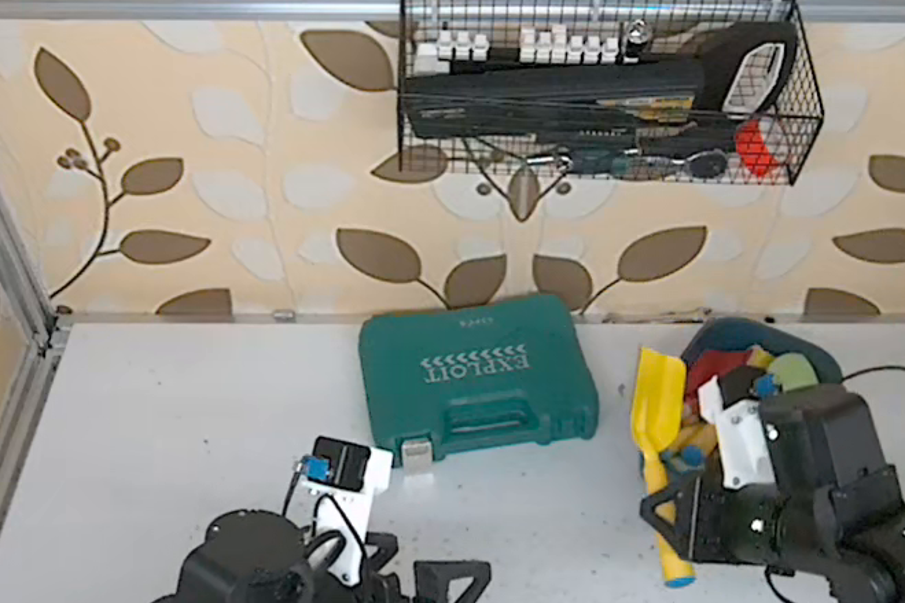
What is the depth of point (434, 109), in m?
0.84
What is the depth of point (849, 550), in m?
0.60
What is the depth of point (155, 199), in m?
1.14
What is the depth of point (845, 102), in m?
1.03
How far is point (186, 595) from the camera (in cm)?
56.1
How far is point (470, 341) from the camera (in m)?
1.15
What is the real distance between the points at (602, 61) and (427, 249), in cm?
37.7
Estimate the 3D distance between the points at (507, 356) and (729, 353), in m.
0.25
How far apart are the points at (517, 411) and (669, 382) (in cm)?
25.0
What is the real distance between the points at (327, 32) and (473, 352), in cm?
36.5
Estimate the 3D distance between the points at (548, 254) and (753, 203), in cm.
23.8
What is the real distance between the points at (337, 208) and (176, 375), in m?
0.27
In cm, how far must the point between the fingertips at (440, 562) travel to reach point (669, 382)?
27.3
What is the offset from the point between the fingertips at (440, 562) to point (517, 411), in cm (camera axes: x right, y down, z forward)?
7.7, -11.5, 34.8
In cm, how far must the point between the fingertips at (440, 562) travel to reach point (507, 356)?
41.9
